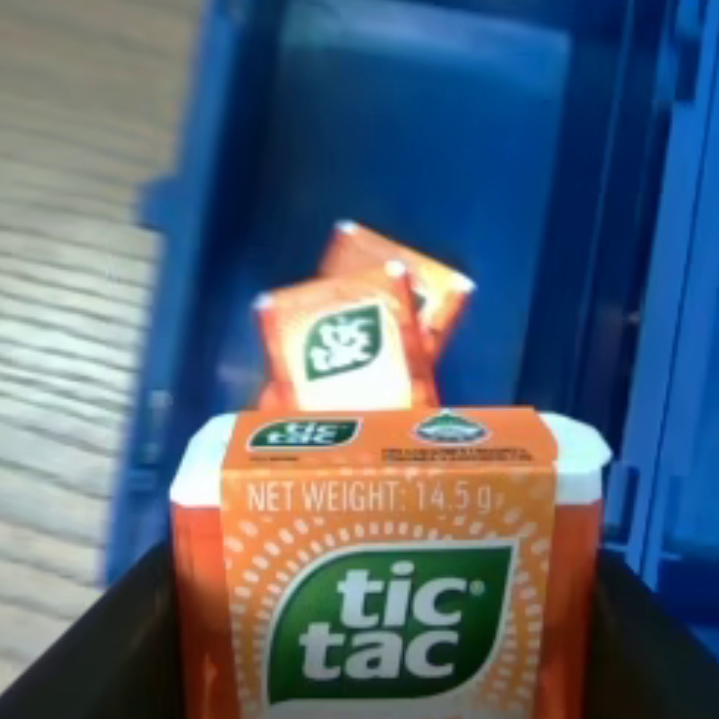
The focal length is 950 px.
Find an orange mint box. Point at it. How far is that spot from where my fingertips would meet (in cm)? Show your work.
Where the fingertips would meet: pixel (369, 607), depth ≈ 9.6 cm
Orange mint box: pixel (382, 529), depth ≈ 7.6 cm
Ahead = object depth - fingertip depth = 7.6 - 9.6 = -2.0 cm
Right of the fingertips ≈ 0.1 cm
Down from the fingertips ≈ -1.4 cm
Distance = sqrt(ahead^2 + right^2 + down^2) = sqrt((-2.0)^2 + 0.1^2 + (-1.4)^2) = 2.4 cm
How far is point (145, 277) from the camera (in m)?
0.26
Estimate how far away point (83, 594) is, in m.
0.25
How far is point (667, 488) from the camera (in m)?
0.18
